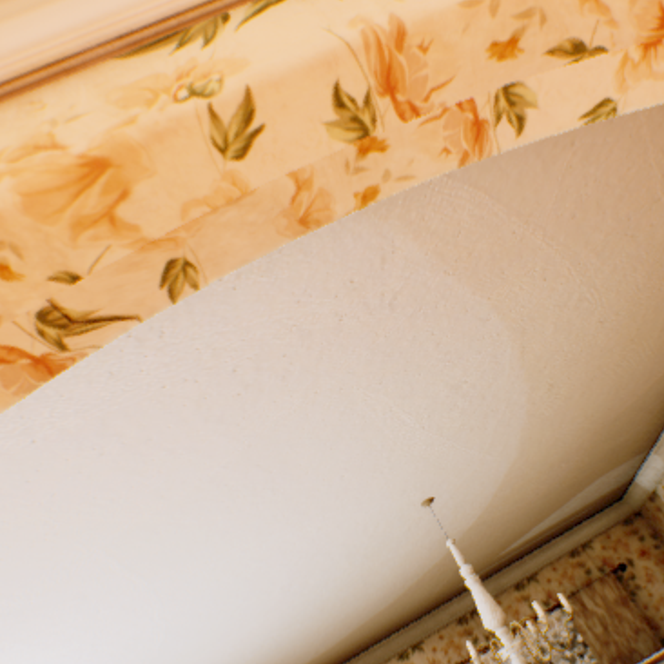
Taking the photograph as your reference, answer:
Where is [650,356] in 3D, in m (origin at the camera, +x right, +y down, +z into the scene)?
(2.09, 0.16, 3.54)

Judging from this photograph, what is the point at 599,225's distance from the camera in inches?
88.2

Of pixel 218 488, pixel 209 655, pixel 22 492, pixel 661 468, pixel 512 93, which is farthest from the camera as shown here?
pixel 661 468

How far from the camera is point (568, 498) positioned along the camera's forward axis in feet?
18.0

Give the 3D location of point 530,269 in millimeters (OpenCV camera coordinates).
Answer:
(802, -245, 2266)

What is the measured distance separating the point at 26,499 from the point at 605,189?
7.50ft

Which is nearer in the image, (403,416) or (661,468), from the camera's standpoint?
(403,416)

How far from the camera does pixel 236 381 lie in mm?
2044

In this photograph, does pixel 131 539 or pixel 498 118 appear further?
pixel 131 539

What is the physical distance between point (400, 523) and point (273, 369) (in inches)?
86.9

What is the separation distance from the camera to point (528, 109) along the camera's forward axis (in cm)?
105

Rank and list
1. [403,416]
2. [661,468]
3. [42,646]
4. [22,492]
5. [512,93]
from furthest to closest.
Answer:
[661,468], [42,646], [403,416], [22,492], [512,93]

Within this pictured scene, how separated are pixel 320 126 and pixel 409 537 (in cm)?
373

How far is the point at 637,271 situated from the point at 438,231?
4.38 ft

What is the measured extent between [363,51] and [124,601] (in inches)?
113

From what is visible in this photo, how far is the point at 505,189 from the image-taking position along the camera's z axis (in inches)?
74.1

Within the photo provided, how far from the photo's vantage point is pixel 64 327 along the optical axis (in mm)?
996

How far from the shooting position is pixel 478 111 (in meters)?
1.03

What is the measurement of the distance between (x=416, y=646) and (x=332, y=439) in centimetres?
519

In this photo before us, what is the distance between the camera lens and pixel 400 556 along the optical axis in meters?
4.38

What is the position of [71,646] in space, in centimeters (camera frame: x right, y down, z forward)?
(-131, 162, 304)

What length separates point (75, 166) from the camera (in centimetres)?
87

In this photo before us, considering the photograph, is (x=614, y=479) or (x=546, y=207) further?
(x=614, y=479)
